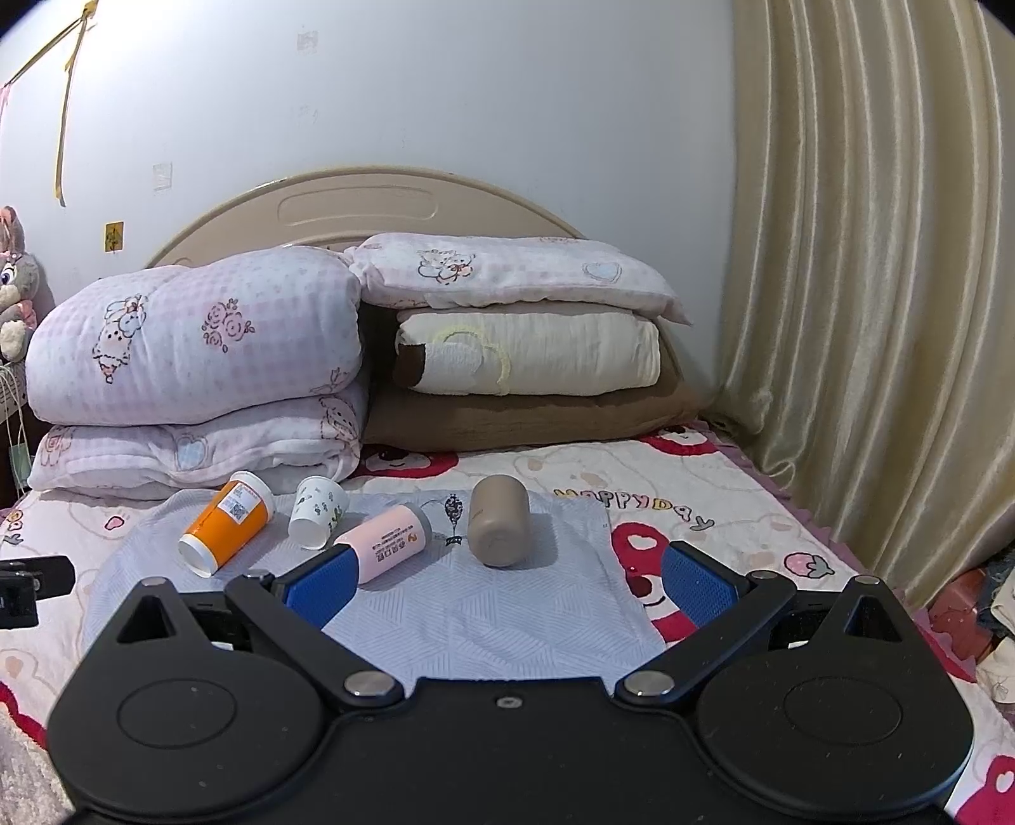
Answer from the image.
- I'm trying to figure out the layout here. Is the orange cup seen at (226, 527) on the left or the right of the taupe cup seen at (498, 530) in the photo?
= left
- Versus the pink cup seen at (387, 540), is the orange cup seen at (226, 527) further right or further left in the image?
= left
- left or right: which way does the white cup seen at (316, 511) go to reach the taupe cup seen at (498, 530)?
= right
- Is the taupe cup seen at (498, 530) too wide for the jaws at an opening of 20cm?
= No
